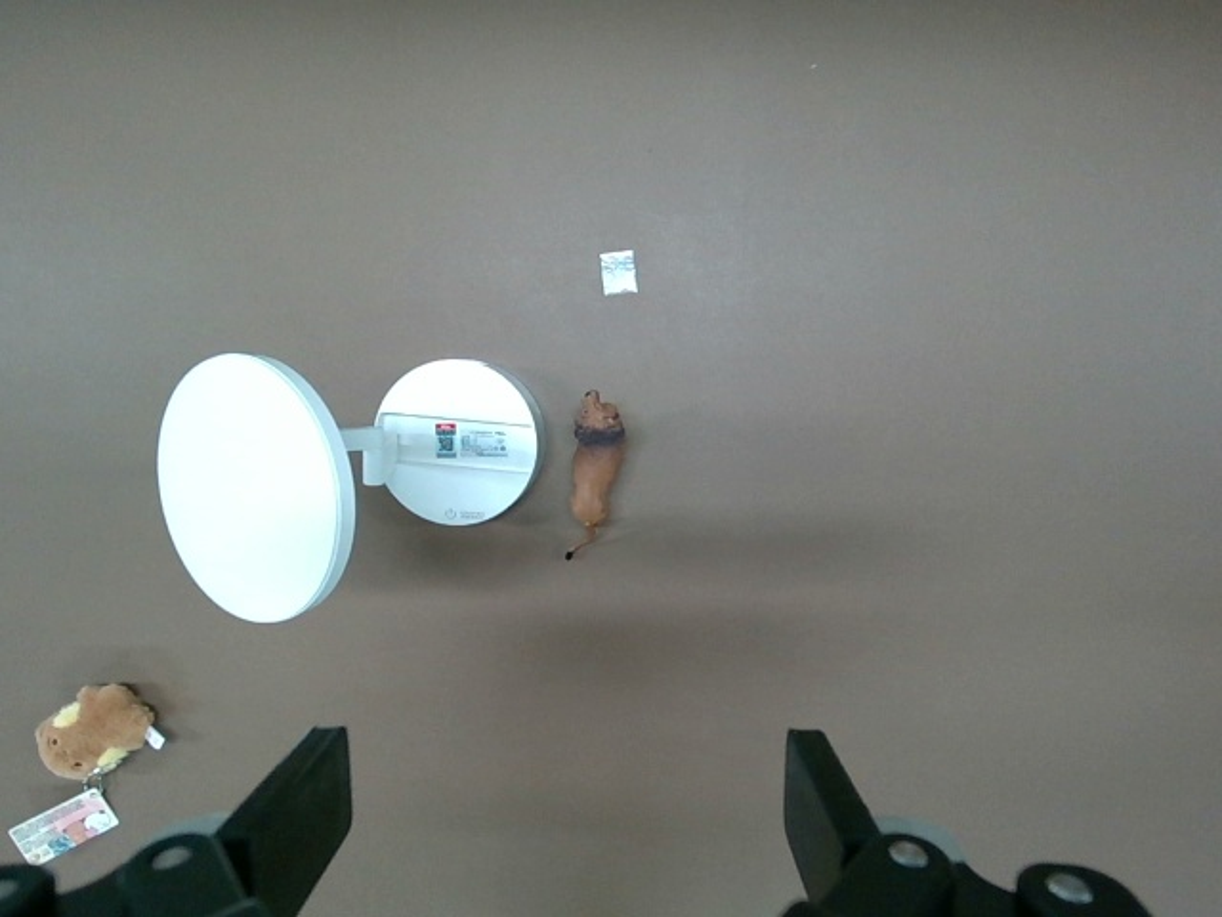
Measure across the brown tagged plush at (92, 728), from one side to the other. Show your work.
Real size ≈ 6.0 cm
Edge pixels: (73, 701), (118, 765)
Size in the image = sqrt((118 - 73)^2 + (765 - 701)^2) = 78 px
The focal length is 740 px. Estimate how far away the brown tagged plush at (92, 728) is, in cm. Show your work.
Distance = focal length * real size / size in the image = 740 * 6.0 / 78 = 56.9 cm
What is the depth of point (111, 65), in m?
0.53
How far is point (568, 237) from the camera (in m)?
0.53
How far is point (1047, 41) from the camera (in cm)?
49.4
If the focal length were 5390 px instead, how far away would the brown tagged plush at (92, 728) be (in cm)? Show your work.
Distance = focal length * real size / size in the image = 5390 * 6.0 / 78 = 414.6 cm
